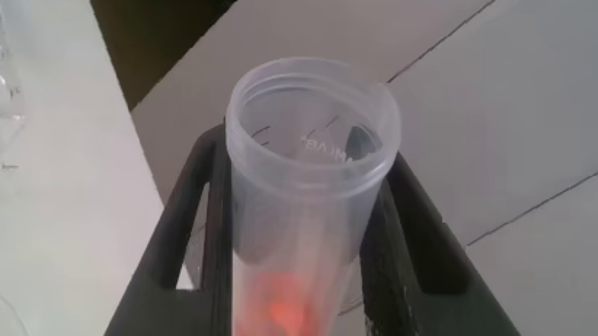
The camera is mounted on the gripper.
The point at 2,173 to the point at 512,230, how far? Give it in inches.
34.2 in
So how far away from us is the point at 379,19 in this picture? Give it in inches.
41.2 in
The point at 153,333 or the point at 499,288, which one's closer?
The point at 153,333
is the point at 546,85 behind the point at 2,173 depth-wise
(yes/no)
Yes
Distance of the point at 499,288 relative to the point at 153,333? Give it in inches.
35.0 in
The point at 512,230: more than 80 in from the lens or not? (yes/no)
No
